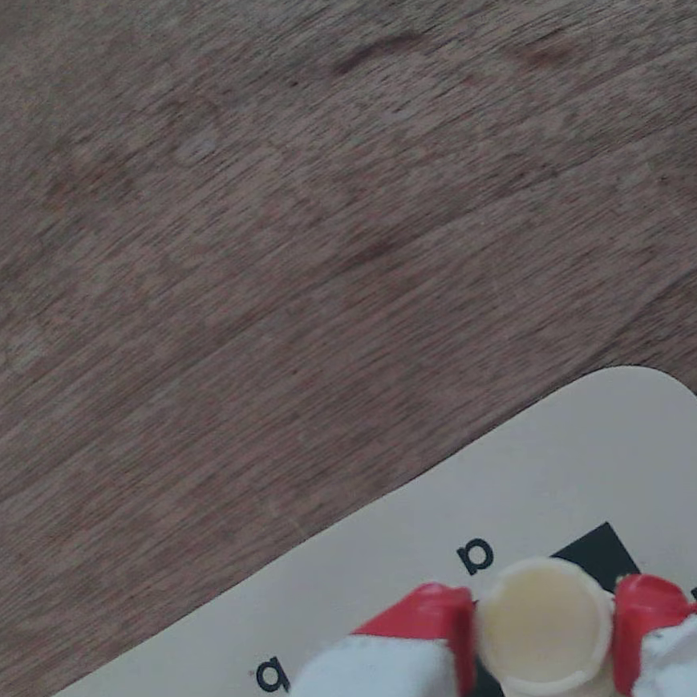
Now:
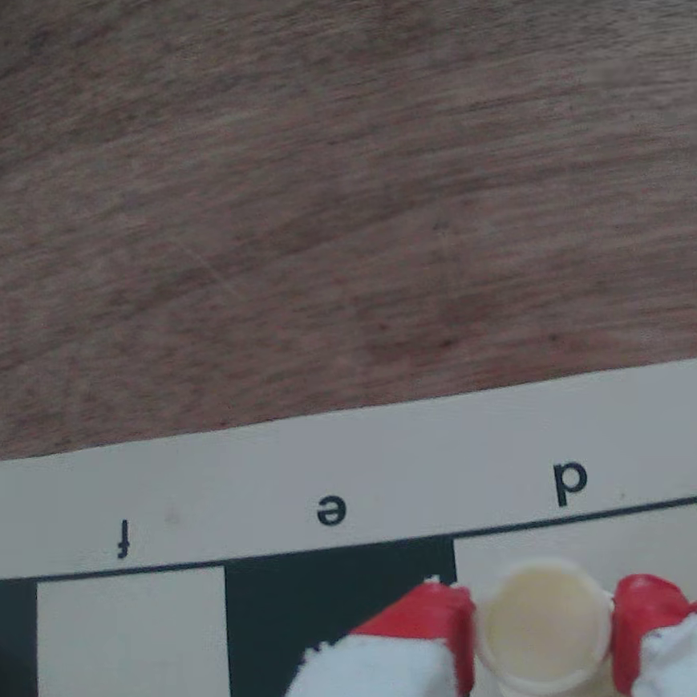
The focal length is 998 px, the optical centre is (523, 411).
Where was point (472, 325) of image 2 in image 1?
out of view
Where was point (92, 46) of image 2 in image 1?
out of view
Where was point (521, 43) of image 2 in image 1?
out of view
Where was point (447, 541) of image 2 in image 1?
out of view
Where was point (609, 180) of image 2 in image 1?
out of view
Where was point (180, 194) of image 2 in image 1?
out of view
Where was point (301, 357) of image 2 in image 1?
out of view
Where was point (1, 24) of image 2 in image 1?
out of view
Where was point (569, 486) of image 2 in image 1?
out of view
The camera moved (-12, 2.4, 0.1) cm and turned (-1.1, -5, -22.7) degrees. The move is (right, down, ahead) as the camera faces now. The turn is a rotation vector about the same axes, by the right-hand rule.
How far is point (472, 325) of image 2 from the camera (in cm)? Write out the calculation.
In image 1: out of view, so can't triangulate
Depth by eye ≈ 16.4 cm
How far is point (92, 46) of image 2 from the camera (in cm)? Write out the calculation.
In image 1: out of view, so can't triangulate
Depth by eye ≈ 20.8 cm
